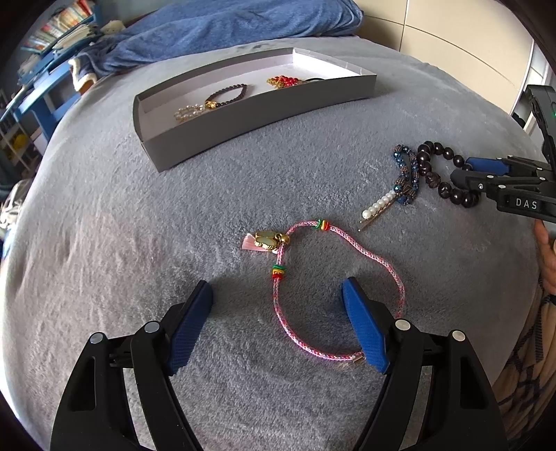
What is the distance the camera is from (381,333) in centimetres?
6.5

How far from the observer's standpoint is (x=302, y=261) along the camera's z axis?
118mm

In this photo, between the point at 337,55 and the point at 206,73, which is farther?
the point at 337,55

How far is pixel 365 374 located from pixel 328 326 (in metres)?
0.03

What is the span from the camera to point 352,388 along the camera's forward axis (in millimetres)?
77

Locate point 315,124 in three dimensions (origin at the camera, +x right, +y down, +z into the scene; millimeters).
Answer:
(37, -105, 193)

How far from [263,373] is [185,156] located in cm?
17.1

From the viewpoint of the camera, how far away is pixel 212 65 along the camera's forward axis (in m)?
0.25

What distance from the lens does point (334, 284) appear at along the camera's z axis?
0.11m

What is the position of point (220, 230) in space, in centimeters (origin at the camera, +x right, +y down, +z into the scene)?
(-3.6, 0.1, 13.0)

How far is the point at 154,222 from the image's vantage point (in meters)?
0.14

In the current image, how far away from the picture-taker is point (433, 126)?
20.8cm

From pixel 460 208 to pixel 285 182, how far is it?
154 mm

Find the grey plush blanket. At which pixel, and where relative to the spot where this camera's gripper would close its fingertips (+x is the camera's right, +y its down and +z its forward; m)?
[313,167], offset (0.027, -0.083, 0.028)

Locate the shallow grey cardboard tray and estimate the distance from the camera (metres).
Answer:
(264, 115), 0.181 metres

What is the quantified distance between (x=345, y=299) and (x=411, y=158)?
148 millimetres

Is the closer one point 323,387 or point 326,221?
point 323,387

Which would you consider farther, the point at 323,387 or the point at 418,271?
the point at 418,271

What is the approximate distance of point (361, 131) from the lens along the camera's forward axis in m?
0.19
